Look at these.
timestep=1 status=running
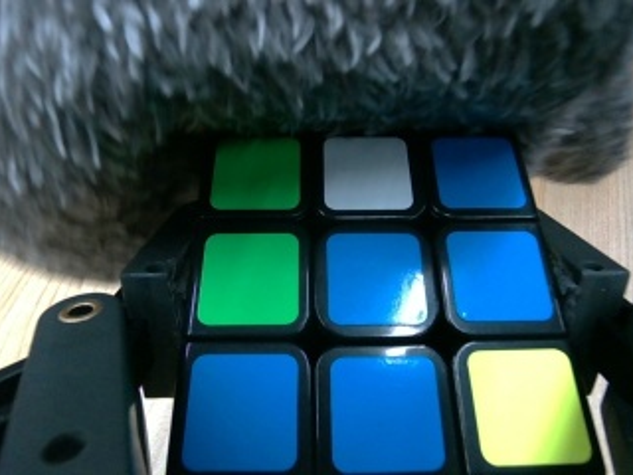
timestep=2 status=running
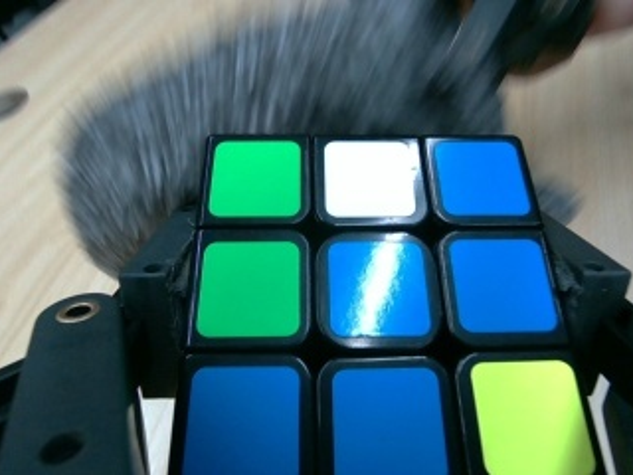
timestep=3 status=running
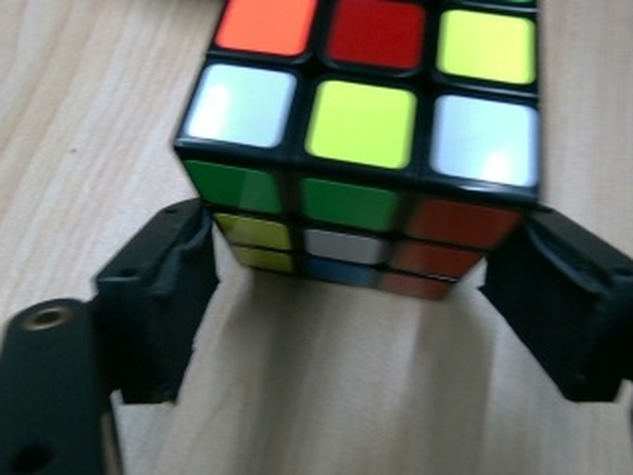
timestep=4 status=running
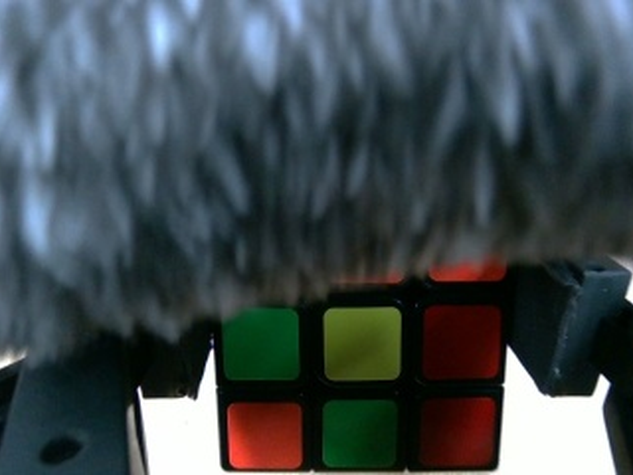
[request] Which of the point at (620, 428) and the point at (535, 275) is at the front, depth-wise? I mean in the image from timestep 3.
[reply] the point at (535, 275)
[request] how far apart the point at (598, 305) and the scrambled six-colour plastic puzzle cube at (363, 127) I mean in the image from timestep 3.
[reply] 45 millimeters
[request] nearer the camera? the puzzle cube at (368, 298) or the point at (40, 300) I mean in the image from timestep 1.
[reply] the puzzle cube at (368, 298)
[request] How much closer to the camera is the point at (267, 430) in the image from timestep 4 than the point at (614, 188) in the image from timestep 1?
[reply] 113 millimeters
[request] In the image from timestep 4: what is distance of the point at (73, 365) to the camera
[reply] 61 millimeters
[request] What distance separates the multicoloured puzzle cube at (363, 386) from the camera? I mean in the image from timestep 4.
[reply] 86 millimeters
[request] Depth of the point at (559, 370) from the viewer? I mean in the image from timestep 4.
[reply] 75 millimeters
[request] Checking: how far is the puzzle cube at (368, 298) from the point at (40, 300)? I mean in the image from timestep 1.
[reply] 187 millimeters
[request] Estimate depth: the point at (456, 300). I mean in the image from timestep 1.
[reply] 74 millimeters
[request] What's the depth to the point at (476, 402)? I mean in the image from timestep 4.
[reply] 86 millimeters
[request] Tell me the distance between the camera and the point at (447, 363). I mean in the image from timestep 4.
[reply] 85 millimeters
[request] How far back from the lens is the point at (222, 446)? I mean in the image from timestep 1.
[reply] 65 millimeters
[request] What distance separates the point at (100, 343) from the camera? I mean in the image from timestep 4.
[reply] 65 millimeters
